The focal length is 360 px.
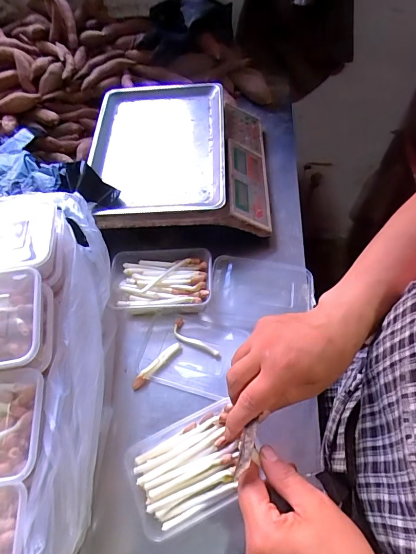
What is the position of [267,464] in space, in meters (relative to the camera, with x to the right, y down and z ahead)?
(0.046, 0.145, 0.281)

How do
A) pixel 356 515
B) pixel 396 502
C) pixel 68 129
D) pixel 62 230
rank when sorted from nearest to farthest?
pixel 396 502 → pixel 356 515 → pixel 62 230 → pixel 68 129

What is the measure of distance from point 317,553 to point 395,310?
187 millimetres

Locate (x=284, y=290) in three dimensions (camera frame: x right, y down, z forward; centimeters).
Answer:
(12.8, 2.3, 60.6)

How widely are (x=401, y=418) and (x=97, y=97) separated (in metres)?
0.826

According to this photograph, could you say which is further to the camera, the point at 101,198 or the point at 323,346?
the point at 101,198

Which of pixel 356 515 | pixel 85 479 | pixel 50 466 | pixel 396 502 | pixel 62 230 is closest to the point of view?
pixel 396 502

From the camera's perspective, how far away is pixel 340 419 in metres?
0.418

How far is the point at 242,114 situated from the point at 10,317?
59.0 cm

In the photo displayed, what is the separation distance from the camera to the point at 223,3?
74.4 cm

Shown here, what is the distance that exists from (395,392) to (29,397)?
362 mm

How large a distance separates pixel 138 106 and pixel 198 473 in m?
0.653

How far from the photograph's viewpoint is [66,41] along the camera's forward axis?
825mm

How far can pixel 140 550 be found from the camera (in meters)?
0.453

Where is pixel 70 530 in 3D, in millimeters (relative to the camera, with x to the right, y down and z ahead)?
(-143, 263, 377)

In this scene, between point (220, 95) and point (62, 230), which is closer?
point (62, 230)

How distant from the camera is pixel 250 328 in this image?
22.91 inches

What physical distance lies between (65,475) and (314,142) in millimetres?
1144

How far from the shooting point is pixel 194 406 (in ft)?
1.739

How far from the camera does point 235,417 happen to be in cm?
29.7

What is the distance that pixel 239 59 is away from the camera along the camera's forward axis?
0.799 m

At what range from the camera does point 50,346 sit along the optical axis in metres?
0.431

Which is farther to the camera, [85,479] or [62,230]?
[62,230]
